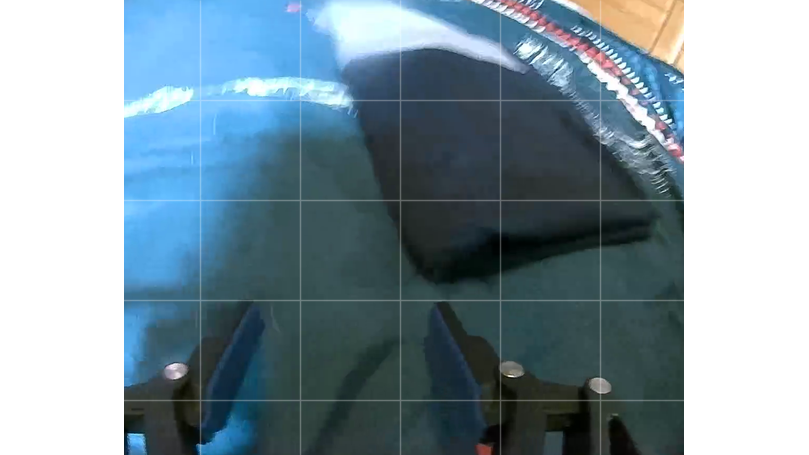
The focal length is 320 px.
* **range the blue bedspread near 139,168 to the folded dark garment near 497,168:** 9.1 in
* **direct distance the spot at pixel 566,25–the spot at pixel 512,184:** 32.8 in
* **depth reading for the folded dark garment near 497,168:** 7.7 in
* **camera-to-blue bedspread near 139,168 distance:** 6.0 in
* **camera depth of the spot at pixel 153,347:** 3.8 in
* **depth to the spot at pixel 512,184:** 7.5 in
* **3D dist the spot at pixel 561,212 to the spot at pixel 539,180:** 1.0 in
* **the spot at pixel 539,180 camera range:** 8.0 in
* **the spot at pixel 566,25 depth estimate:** 27.1 in
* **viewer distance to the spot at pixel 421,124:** 8.5 in
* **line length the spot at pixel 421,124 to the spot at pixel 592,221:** 5.6 in
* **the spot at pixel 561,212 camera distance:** 7.6 in
